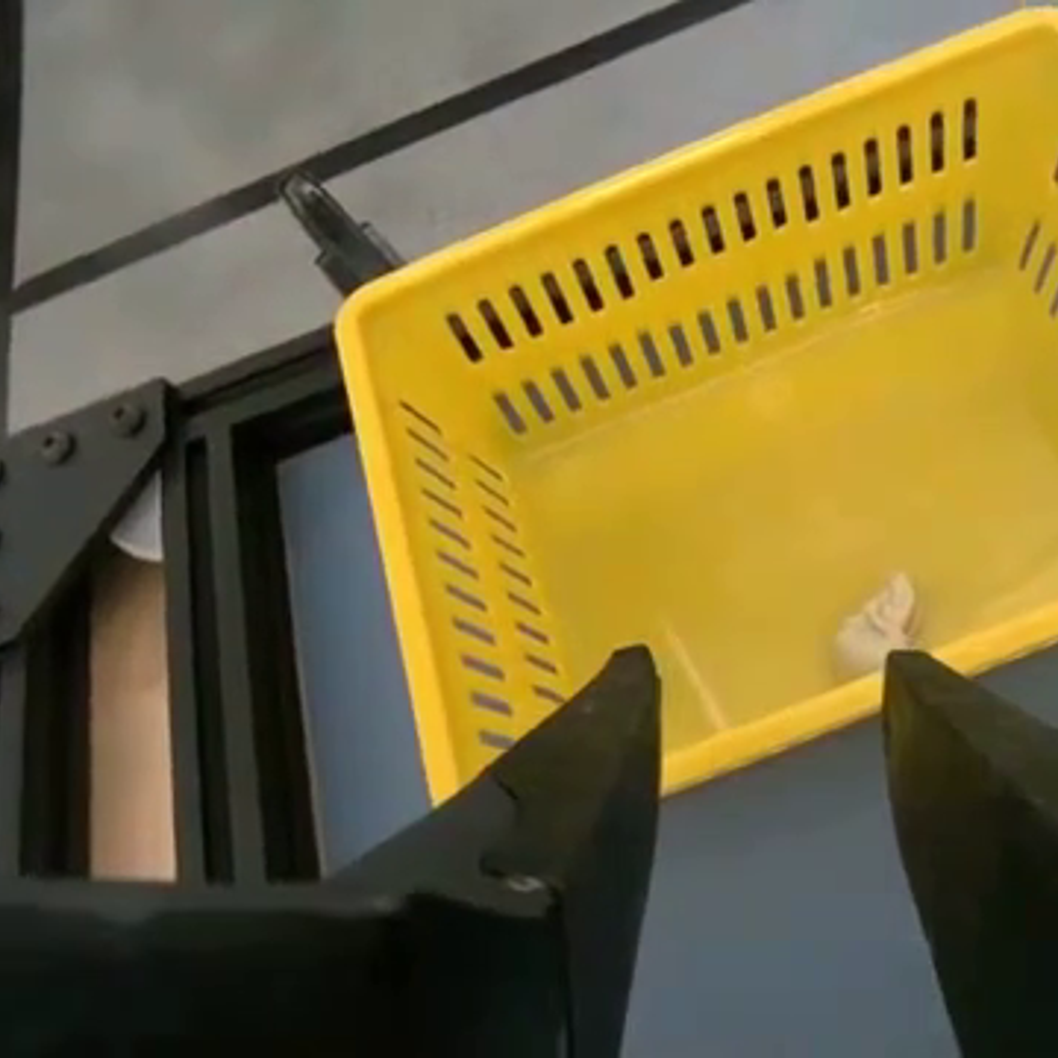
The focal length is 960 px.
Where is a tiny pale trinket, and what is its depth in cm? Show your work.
Location: (883, 624)
Opposite edges: (840, 670), (916, 600)
Apparent size = √((916 − 840)² + (670 − 600)²) = 103 px
Physical size ≈ 2.1 cm
Depth = focal length × physical size ÷ apparent size = 960 × 2.1 ÷ 103 = 19.6 cm
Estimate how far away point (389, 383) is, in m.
0.187
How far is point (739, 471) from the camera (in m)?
0.219
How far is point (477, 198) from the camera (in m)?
1.427
